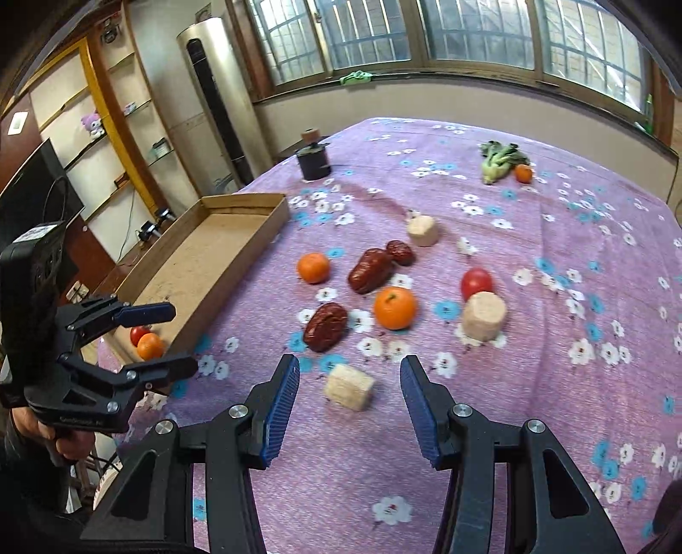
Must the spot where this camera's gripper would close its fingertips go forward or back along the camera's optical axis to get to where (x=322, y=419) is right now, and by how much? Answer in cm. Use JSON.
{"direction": "forward", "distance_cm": 5.0}

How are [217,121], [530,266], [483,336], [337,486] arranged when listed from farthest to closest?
[217,121], [530,266], [483,336], [337,486]

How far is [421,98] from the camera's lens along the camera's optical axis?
103.1 centimetres

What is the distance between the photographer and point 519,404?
5.87 inches

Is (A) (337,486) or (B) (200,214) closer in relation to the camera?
(A) (337,486)

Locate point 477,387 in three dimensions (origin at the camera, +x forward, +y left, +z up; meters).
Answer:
(0.170, -0.096, -0.070)

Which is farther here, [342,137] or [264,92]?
[264,92]

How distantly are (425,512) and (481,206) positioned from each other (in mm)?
340

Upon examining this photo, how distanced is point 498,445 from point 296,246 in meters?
0.303

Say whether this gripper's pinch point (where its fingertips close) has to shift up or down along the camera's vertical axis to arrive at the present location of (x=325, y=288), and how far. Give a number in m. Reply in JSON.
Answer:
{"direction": "up", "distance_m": 0.041}

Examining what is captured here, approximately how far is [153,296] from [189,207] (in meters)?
1.981

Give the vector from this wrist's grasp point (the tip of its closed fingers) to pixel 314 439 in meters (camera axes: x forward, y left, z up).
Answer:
(0.041, 0.026, -0.070)

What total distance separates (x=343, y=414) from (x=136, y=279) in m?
0.381

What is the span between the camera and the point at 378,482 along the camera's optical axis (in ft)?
0.466

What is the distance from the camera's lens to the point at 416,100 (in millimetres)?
1059

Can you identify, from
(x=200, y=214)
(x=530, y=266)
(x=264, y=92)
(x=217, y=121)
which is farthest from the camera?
(x=264, y=92)

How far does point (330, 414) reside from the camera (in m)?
0.182

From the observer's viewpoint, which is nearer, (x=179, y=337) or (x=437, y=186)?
(x=179, y=337)

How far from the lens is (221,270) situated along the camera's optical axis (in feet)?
1.052

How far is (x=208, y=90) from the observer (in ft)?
4.055

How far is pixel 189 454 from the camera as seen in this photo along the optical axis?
6.0cm

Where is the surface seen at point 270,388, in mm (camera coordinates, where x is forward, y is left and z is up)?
(90, 28, -35)

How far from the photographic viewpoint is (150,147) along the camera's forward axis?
133.0cm

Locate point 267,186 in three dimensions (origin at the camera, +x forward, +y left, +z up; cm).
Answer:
(46.6, 15.6, 20.8)

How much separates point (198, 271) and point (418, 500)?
1.204 ft

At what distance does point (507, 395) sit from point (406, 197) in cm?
28.4

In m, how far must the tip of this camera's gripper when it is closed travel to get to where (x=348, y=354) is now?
0.084
